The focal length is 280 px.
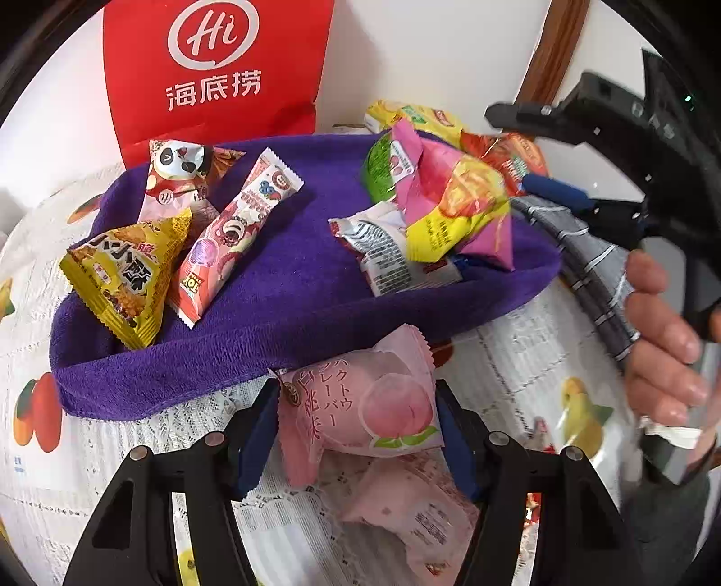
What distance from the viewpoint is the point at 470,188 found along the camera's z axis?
136 mm

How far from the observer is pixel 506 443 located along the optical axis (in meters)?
0.07

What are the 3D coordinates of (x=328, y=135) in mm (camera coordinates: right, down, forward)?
(-28, -175, 232)

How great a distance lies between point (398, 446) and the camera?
0.10 meters

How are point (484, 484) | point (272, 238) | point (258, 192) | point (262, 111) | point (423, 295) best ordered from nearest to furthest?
point (484, 484), point (423, 295), point (258, 192), point (272, 238), point (262, 111)

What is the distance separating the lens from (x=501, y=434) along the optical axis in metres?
0.07

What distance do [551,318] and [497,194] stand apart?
0.12m

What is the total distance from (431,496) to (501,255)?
5.91 inches

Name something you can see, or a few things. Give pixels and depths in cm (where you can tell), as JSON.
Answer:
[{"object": "pink-and-yellow chip bag", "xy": [450, 202], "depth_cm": 14.0}, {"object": "fruit-print tablecloth", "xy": [67, 450]}, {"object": "purple towel", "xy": [288, 289], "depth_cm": 15.8}, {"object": "silver packet", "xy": [388, 253], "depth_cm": 16.2}, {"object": "pink peach snack packet", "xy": [360, 405], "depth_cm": 10.1}, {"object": "panda packet", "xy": [180, 176], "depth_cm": 13.3}]

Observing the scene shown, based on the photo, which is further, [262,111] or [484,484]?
[262,111]

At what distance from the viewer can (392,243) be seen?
0.16 m

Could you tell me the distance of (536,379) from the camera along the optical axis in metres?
0.15

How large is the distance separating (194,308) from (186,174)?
88 millimetres

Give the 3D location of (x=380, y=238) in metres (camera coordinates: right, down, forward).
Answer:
(0.015, -0.045, 0.166)

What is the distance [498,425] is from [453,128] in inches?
15.57

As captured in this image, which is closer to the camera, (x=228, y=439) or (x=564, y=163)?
(x=228, y=439)

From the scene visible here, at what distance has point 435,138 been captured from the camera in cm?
25.7

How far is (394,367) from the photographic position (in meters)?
0.11
